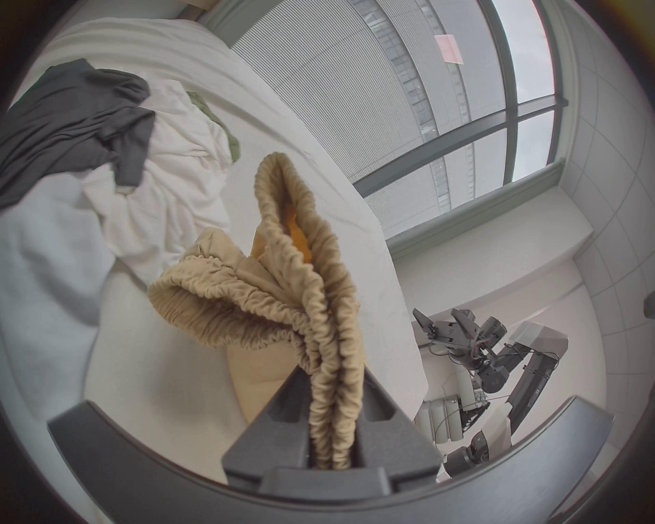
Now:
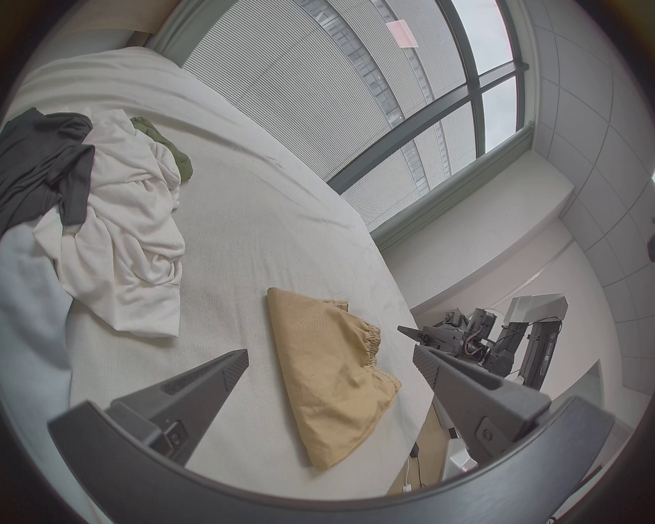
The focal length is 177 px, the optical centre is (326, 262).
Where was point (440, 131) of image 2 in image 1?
[471, 152]
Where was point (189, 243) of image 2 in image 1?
[233, 223]
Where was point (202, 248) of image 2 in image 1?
[243, 230]
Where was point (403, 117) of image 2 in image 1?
[437, 131]
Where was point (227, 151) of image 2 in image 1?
[269, 140]
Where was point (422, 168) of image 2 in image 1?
[447, 185]
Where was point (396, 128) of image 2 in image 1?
[429, 143]
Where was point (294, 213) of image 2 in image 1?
[323, 211]
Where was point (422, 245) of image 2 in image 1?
[434, 261]
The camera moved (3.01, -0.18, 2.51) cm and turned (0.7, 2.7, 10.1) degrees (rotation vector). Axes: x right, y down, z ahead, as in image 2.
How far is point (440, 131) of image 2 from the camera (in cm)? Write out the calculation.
In image 1: (471, 152)
Lens distortion: too large to triangulate
Estimated depth ≈ 113.1 cm
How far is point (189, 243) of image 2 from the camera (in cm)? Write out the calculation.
In image 1: (233, 223)
Lens distortion: too large to triangulate
Estimated depth ≈ 19.6 cm
